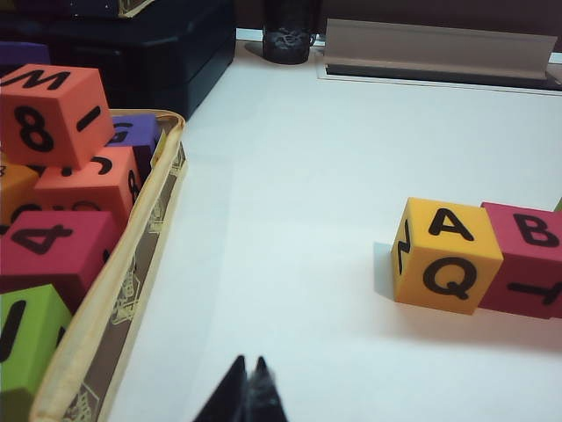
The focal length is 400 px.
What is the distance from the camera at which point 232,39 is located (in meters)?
0.576

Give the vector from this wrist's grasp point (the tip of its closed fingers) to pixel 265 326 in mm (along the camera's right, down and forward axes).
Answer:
(-5, 31, 146)

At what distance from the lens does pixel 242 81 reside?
552 millimetres

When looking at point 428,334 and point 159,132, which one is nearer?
point 428,334

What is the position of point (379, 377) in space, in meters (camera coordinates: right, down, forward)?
(0.050, 0.091, 0.220)

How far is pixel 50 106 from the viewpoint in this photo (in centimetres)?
23.8

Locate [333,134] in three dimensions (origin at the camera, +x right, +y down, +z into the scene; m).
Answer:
(0.050, -0.087, 0.446)

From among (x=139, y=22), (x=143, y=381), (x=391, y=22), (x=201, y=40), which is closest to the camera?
(x=143, y=381)

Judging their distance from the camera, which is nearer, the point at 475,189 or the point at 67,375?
the point at 67,375

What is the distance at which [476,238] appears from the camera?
0.240 m

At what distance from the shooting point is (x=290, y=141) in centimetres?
42.5

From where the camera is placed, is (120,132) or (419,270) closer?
(419,270)

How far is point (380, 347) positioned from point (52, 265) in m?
0.183

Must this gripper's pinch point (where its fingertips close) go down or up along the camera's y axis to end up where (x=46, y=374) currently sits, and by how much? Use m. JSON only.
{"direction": "down", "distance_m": 0.024}

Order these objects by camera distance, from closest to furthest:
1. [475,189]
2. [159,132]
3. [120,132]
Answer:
[120,132]
[159,132]
[475,189]

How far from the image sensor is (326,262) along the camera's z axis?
0.287 m

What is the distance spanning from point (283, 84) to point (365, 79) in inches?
5.00

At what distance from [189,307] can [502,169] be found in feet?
1.107

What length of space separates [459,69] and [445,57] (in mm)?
30

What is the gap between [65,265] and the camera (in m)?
0.197

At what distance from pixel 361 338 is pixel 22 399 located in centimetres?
17.0

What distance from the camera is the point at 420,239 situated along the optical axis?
9.31 inches

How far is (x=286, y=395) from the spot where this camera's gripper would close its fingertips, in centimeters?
12.8

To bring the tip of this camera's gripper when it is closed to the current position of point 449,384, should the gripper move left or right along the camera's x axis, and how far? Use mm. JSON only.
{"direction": "right", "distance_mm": 97}

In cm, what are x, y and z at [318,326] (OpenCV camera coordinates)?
(1.8, 7.0, 24.4)

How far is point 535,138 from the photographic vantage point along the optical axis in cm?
46.9

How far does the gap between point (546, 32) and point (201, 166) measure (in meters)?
0.636
